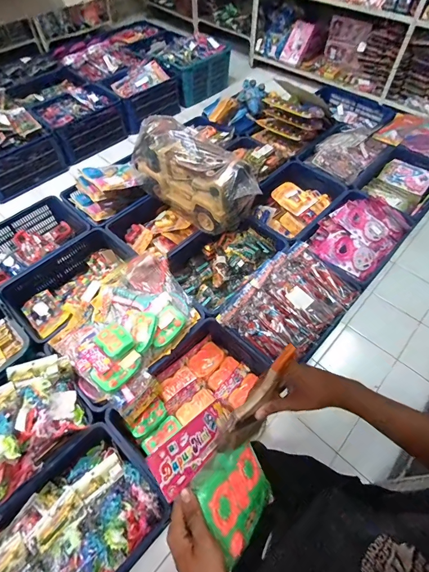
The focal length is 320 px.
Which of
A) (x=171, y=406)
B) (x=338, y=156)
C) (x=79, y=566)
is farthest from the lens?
(x=338, y=156)

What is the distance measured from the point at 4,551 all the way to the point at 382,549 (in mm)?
1319

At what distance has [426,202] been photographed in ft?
7.05

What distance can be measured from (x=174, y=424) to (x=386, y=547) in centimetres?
119.9

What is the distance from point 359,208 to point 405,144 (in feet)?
3.04

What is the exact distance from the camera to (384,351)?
1.78 metres

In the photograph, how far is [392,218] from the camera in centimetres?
180.4

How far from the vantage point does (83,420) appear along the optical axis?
1.20 meters

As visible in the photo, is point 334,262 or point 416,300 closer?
point 334,262

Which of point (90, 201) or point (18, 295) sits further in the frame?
point (90, 201)

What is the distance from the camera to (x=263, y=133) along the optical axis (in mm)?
2285

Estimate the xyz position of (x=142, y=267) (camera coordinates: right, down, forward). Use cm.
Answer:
(-35.6, -9.3, 157.2)

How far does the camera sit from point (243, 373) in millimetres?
1509

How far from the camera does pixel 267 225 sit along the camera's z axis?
1831 mm

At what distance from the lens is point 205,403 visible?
4.693 ft

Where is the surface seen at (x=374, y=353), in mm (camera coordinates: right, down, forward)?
(910, 382, 1812)

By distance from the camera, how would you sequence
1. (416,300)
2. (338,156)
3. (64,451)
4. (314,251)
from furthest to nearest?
1. (338,156)
2. (416,300)
3. (314,251)
4. (64,451)

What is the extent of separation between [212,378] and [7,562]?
93.6 centimetres

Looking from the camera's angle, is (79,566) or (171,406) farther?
(171,406)

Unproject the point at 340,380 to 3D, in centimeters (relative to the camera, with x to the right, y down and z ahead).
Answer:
(20.4, 15.4, 51.8)

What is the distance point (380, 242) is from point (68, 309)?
1706 millimetres

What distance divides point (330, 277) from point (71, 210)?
1.54 metres

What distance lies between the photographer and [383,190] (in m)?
2.21
